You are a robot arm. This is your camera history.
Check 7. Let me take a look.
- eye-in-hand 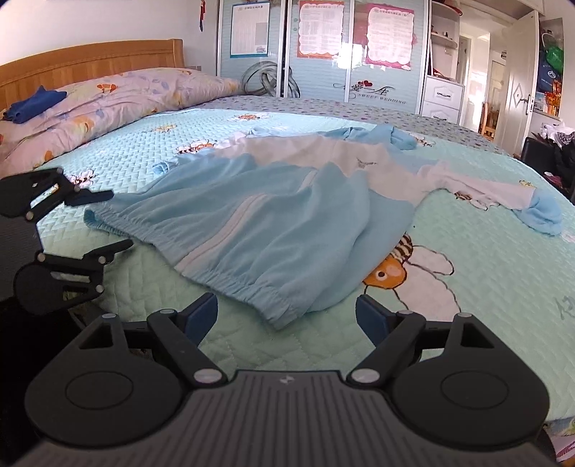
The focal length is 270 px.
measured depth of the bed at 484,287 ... 216 mm
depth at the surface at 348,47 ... 1990 mm
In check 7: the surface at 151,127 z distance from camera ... 788 mm
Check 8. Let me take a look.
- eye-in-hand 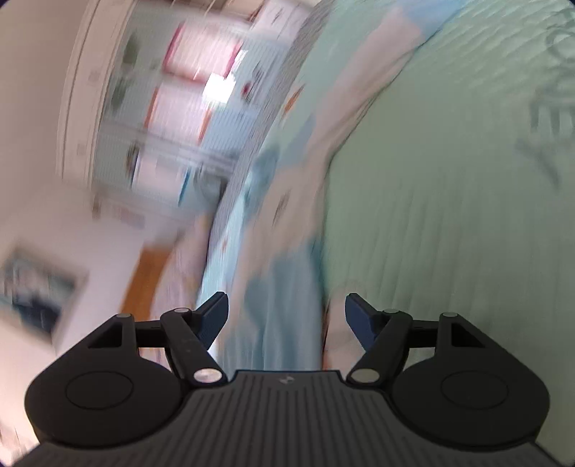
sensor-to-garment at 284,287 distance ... 337 mm
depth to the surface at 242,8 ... 1912 mm
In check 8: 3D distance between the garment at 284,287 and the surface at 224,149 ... 2475 mm
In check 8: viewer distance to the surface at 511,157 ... 107 mm
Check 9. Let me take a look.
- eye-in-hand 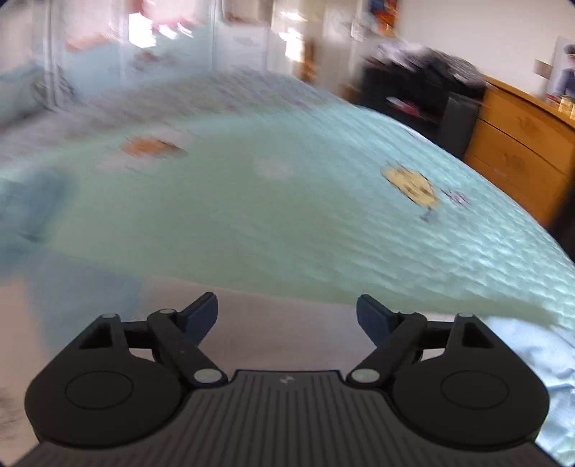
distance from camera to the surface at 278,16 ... 2297 mm
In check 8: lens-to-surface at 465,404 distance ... 40 mm
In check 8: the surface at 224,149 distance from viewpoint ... 2543 mm
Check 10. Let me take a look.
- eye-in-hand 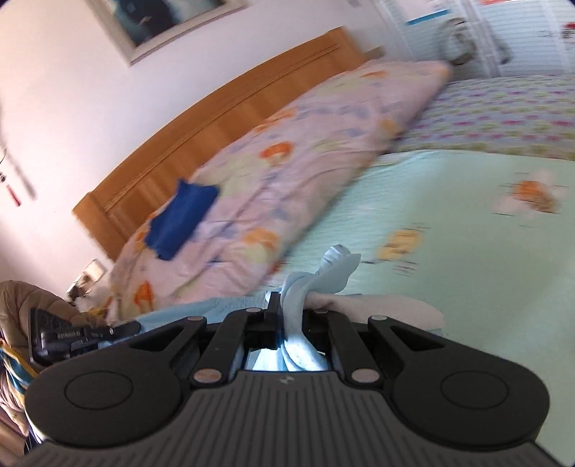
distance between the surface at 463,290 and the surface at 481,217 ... 168 mm
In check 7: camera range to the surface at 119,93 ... 860 mm
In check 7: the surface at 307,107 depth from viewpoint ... 1191 mm
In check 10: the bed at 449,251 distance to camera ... 416 mm
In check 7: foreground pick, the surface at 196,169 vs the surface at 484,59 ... The surface at 196,169
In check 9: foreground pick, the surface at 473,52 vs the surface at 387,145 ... The surface at 387,145
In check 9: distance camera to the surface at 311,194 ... 333 mm
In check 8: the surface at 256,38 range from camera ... 1885 mm
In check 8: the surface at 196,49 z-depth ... 1879 mm
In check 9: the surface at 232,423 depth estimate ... 41 mm
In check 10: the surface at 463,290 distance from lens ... 346 mm
